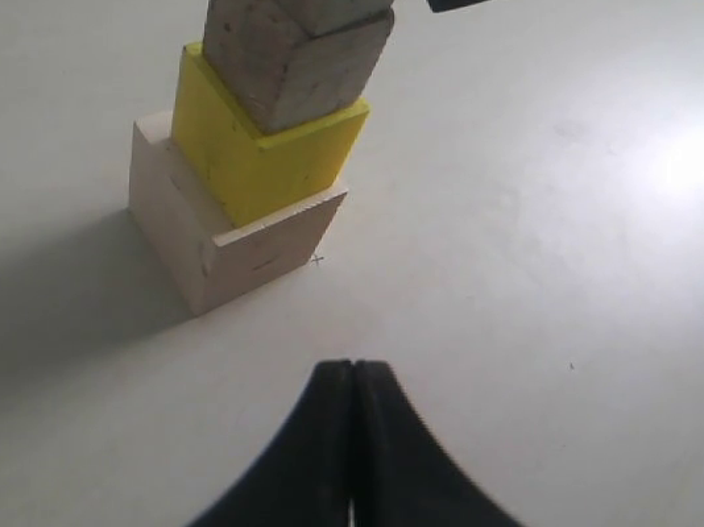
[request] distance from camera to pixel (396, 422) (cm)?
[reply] Pixel (396, 422) has a depth from the camera of 9.3 cm.
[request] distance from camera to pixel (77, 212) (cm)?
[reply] Pixel (77, 212) has a depth from the camera of 37.2 cm.
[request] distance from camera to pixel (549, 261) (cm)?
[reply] Pixel (549, 261) has a depth from the camera of 46.4 cm.
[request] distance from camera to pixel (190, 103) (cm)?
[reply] Pixel (190, 103) has a depth from the camera of 27.9 cm.
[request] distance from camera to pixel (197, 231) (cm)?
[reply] Pixel (197, 231) has a depth from the camera of 30.5 cm.
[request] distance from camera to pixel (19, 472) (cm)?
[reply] Pixel (19, 472) has a depth from the camera of 30.3 cm.
